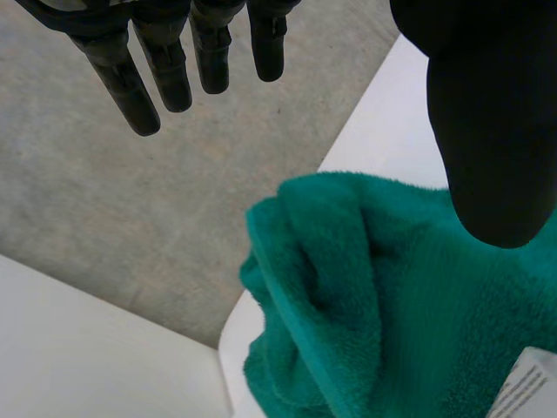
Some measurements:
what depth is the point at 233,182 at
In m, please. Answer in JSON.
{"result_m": 0.502}
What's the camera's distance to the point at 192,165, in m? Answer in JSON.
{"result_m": 0.481}
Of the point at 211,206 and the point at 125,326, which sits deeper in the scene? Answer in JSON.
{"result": "point at 211,206"}
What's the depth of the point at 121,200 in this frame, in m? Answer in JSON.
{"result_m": 0.459}
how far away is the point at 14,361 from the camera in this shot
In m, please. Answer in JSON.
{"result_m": 0.287}
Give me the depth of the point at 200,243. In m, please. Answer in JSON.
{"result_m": 0.499}
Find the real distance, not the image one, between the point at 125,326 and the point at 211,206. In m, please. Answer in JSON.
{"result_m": 0.193}
